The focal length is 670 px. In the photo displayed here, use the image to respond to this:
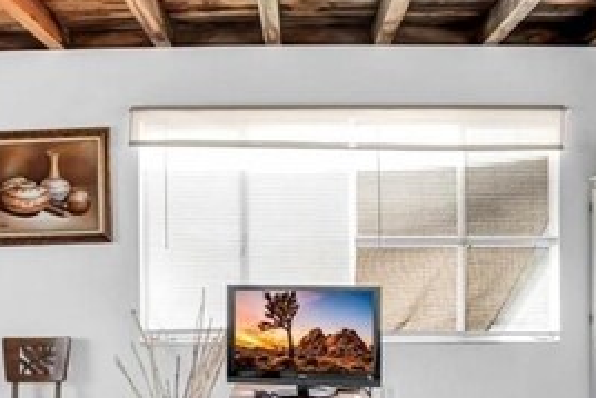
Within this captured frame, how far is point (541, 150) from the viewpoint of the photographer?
3.91 meters

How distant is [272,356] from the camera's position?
10.8ft

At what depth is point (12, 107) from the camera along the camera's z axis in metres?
3.86

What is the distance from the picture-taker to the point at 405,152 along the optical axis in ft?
12.8

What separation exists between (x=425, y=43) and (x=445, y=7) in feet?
0.80

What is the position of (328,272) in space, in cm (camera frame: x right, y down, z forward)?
(17, 43, 381)

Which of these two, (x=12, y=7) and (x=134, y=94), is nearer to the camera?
(x=12, y=7)

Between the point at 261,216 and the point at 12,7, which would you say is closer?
the point at 12,7

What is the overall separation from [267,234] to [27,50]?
1774 mm

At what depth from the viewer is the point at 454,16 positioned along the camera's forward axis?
13.0ft

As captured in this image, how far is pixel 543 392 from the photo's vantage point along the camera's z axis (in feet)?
12.4

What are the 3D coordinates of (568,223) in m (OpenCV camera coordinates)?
(1.54, 0.16, 3.91)

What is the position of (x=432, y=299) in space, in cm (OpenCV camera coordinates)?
(77, 59, 386)

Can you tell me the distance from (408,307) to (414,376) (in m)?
0.40

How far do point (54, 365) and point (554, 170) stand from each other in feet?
10.0

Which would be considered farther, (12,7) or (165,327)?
(165,327)

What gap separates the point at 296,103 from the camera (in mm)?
3893

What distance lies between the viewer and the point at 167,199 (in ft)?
12.5

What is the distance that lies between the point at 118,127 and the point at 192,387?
1.54m

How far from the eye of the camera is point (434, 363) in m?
3.76

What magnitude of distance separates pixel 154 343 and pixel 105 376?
1.12 ft
